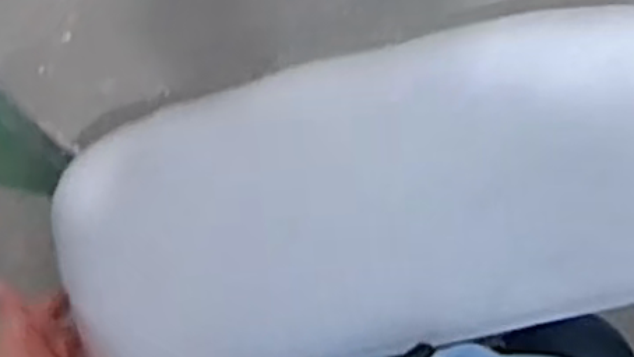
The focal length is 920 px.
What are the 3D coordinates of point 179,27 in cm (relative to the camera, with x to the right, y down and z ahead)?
(-11.0, -12.1, 73.9)

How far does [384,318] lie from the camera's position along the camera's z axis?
641 mm

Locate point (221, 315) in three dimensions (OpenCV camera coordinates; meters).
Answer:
(-0.066, 0.095, 0.633)

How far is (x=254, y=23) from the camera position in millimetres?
739

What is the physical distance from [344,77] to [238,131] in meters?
0.091

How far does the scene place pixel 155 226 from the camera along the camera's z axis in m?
0.630

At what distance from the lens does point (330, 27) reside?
73.9 cm

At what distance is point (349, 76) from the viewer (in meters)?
0.684

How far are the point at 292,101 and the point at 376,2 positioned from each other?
12.4 centimetres

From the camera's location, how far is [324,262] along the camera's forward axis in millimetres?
644

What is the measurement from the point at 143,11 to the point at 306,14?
0.428 feet

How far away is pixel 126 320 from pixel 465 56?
1.008 ft

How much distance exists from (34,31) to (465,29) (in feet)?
1.103

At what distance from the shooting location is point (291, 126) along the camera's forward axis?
0.661 meters

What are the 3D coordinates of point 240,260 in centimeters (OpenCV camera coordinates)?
(-5.3, 5.7, 63.7)

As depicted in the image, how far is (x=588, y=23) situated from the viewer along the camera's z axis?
67.9 cm

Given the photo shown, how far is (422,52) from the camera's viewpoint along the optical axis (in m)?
0.694

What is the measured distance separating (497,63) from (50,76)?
343mm
